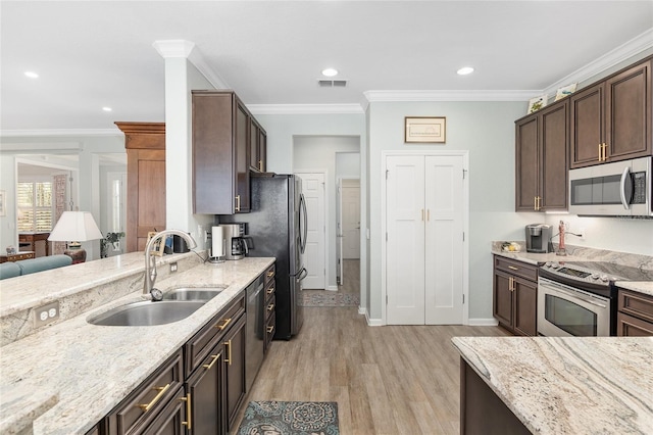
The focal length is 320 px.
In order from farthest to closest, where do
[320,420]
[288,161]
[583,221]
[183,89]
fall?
1. [288,161]
2. [583,221]
3. [183,89]
4. [320,420]

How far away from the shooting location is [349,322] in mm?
3994

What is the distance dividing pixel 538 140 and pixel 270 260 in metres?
3.06

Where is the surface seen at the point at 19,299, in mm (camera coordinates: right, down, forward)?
(-1227, 329, 1294)

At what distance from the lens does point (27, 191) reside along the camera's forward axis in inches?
308

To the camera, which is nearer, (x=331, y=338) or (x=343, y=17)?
(x=343, y=17)

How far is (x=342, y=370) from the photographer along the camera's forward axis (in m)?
2.78

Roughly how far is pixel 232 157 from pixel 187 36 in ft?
3.22

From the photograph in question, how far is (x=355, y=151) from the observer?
5.50 metres

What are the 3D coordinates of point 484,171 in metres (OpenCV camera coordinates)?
(1.86, -0.55, 3.81)

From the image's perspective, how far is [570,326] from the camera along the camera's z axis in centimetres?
257

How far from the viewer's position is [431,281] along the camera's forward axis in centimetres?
382

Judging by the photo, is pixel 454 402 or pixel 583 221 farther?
pixel 583 221

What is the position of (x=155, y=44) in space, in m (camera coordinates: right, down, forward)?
(-1.39, -1.41, 2.63)

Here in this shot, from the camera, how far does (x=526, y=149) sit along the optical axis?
11.9ft

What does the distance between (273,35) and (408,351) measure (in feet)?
9.96

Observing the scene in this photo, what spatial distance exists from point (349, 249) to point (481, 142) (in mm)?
5768

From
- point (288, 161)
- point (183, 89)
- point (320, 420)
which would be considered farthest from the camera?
point (288, 161)

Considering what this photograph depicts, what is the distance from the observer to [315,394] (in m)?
2.40

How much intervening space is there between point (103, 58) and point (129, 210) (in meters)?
1.52

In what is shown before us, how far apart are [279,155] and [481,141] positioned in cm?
248

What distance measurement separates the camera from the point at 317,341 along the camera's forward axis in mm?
3393

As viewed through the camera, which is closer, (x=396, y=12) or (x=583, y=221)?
(x=396, y=12)
